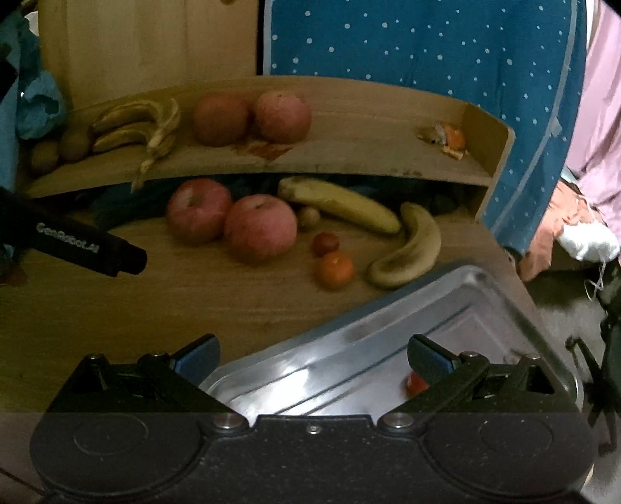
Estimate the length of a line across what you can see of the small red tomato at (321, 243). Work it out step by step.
Real span ≈ 2.7 cm
Edge pixels: (312, 248), (338, 237)
Apparent span = √((338 − 312)² + (248 − 237)²) = 28 px
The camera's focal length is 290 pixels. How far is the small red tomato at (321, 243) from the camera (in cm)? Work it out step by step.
Depth = focal length × real span / apparent span = 290 × 2.7 / 28 = 28.0 cm
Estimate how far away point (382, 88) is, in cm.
32.0
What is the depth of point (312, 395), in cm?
19.3
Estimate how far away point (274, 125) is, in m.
0.286
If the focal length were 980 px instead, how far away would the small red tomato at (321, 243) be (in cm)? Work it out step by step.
Depth = focal length × real span / apparent span = 980 × 2.7 / 28 = 94.5 cm
